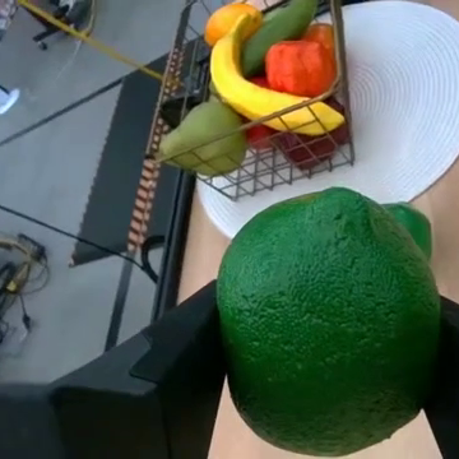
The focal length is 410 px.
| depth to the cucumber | 46 centimeters |
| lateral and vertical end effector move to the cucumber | left by 0 centimeters / up by 12 centimeters |
